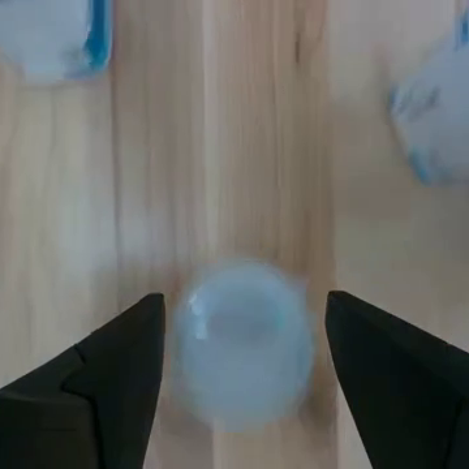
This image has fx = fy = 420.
gripper axis vs the small pale bottle: inside 0.013 metres? Write 1 for yes and 0 for no.
0

Measured only along the gripper's pointing direction, how far away from the fingertips is the small pale bottle? No need to be exact.
Approximately 0.03 metres.

